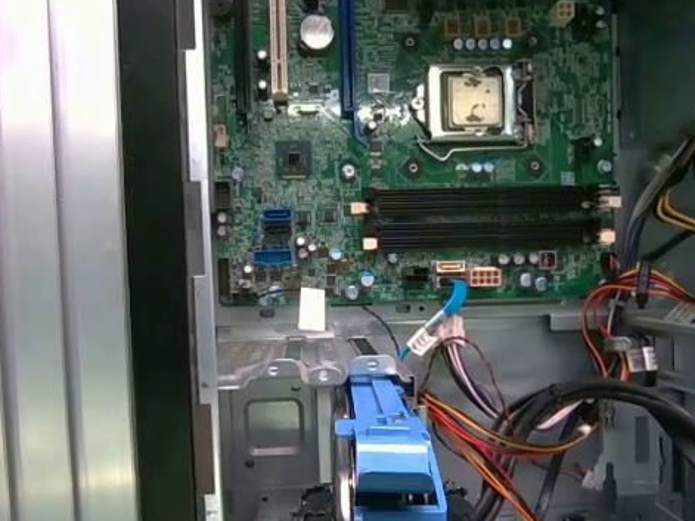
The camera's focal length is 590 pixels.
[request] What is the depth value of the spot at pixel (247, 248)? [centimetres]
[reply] Maybe 34.7 centimetres.
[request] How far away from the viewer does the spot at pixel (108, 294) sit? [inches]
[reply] 14.2 inches.
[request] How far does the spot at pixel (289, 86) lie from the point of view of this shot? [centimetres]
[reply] Close to 35.1 centimetres.
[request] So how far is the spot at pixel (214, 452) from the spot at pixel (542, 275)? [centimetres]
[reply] Roughly 23.8 centimetres in a straight line.
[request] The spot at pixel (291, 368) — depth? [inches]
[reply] Around 8.3 inches.
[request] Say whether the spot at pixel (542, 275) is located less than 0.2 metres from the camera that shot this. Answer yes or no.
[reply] No
